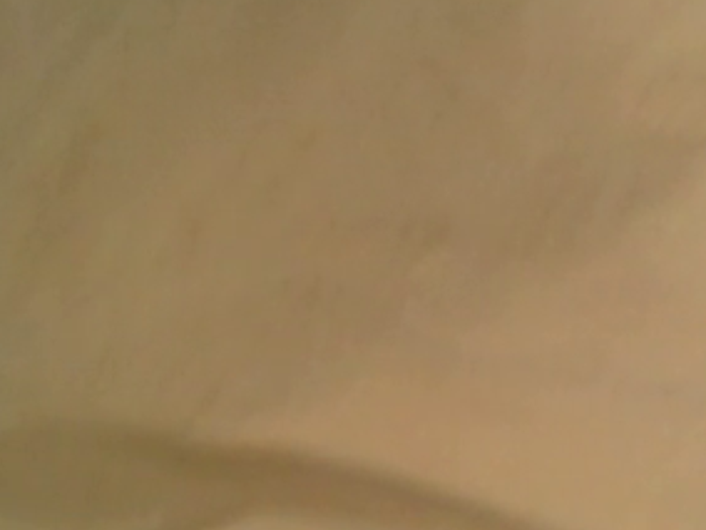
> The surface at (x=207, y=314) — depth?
17.8 cm
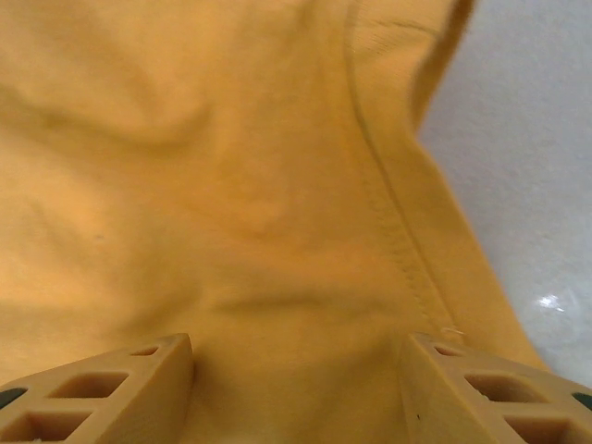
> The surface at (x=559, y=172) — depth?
9.2 cm
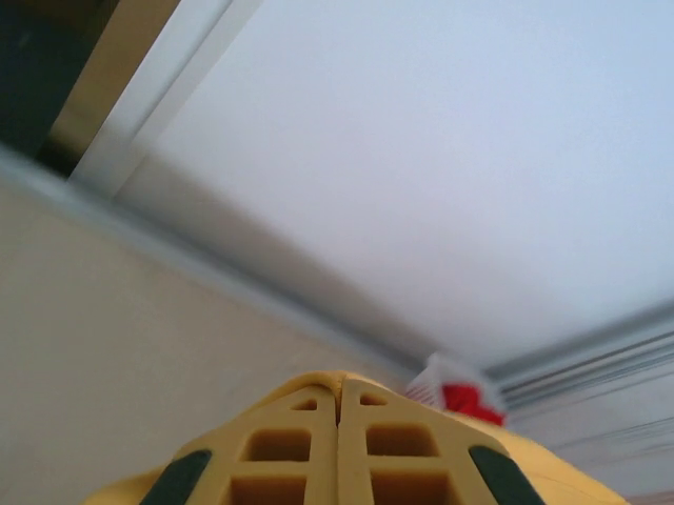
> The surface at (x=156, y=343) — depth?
50.7 cm
